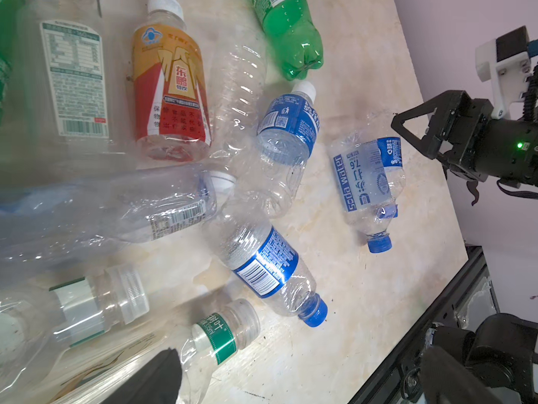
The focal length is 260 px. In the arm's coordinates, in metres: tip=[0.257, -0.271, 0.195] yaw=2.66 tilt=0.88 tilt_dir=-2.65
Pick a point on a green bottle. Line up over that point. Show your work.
Green bottle: pixel (283, 14)
Where the gripper would land: (184, 315)
Gap right in the image: about 0.071 m
Gap up in the image: about 0.317 m
Image right, in the arm's axes = (cos(yaw), sin(yaw)) = (cos(2.66), sin(2.66)) = (-0.886, 0.463)
Image up, in the arm's axes = (-sin(yaw), cos(yaw)) = (-0.463, -0.886)
Move = gap right * image right + gap up * image up = 0.071 * (-0.886, 0.463) + 0.317 * (-0.463, -0.886) = (-0.210, -0.248) m
Target = tip + move = (0.257, -0.271) + (-0.210, -0.248) = (0.047, -0.519) m
Length of the move = sqrt((-0.210)^2 + (-0.248)^2) = 0.325 m
Lined up before moving (within 0.02 m)? 0.325 >= 0.02, so no
